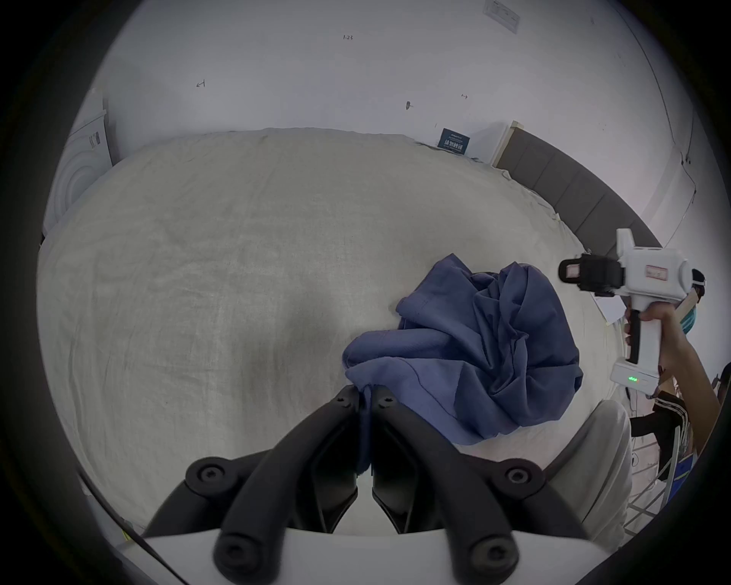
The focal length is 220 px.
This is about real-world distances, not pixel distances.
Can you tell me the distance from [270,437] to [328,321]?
123 mm

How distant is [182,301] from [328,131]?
84.7cm

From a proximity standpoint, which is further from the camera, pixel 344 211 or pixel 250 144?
pixel 250 144

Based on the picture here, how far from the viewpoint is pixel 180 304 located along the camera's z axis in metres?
0.18

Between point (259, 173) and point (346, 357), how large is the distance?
0.41m

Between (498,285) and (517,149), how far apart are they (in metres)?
1.10

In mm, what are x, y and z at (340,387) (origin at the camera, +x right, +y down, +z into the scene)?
(-23, 83, 178)

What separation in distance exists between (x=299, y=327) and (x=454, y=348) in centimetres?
15.6

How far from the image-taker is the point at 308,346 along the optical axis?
194mm

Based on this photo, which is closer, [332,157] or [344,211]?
[344,211]

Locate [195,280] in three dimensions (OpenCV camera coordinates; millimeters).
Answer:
(-200, -14, 200)

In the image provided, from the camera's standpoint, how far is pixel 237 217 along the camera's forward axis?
0.27 metres

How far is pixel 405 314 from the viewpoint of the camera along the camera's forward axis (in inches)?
8.87

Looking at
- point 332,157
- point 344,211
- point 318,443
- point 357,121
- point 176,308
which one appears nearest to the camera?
point 318,443

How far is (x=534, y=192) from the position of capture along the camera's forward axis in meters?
0.72

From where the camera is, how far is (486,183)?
64.5 cm

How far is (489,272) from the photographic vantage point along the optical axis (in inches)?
12.27

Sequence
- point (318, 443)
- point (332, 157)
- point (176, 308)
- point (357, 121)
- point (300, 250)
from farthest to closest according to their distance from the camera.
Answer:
1. point (357, 121)
2. point (332, 157)
3. point (300, 250)
4. point (176, 308)
5. point (318, 443)

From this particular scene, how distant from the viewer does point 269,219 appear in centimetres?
28.4

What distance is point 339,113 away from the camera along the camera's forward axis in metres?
0.76

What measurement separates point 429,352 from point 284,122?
3.561ft

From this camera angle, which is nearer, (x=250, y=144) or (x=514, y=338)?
(x=514, y=338)

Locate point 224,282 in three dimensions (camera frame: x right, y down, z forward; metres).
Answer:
(-0.160, -0.012, 0.210)
